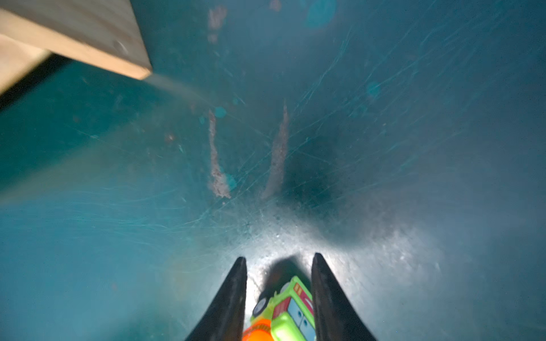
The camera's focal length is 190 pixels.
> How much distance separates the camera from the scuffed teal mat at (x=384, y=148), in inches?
4.4 in
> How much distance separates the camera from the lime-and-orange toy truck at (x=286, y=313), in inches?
4.1 in
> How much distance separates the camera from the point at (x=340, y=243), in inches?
4.8 in
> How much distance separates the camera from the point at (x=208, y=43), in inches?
5.2 in
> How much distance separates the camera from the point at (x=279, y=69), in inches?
4.8 in
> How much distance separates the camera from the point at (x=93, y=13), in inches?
4.4 in
